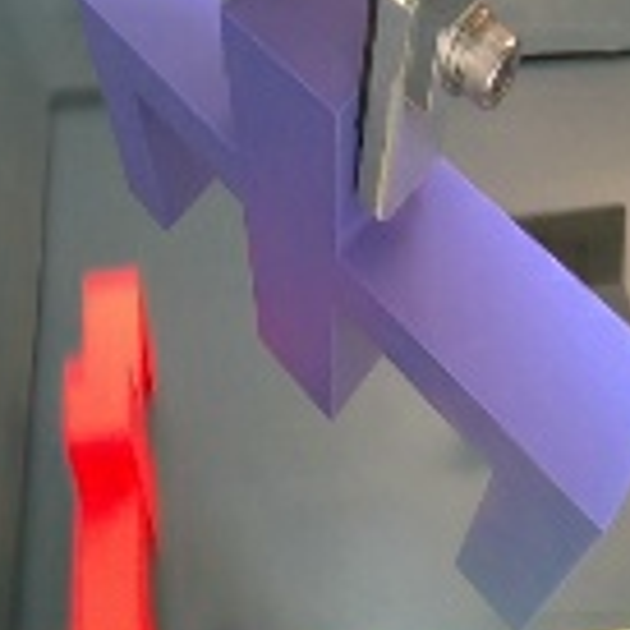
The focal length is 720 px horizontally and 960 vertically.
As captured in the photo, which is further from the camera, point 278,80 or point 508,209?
point 508,209

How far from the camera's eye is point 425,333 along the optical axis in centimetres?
15.9

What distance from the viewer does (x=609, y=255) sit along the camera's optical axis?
490mm

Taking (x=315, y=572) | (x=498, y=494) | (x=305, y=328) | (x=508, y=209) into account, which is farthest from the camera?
(x=508, y=209)

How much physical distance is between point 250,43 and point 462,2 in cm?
4.6

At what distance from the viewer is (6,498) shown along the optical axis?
15.49 inches

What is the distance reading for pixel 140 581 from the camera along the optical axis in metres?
0.339

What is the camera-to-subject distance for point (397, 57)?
0.121 meters

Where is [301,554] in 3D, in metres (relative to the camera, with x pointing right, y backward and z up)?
(-0.008, -0.409, -0.099)

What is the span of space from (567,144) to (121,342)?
363mm

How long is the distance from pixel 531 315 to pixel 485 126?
1.392ft

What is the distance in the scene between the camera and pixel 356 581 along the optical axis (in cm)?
40.4

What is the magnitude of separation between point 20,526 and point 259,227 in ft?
0.918

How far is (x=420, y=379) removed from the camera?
0.169 m

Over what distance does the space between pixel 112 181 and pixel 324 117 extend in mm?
410

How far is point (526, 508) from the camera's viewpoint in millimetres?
162

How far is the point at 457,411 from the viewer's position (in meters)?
0.163

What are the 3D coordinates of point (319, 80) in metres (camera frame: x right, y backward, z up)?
(0.001, -0.137, 0.034)

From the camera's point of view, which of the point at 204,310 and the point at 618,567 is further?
the point at 204,310

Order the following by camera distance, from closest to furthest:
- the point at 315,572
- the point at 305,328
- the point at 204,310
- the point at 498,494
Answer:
1. the point at 498,494
2. the point at 305,328
3. the point at 315,572
4. the point at 204,310

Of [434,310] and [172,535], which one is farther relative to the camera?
[172,535]

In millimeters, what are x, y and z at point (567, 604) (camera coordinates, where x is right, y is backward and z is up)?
(137, -406, -118)

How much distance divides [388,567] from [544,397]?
0.273 metres
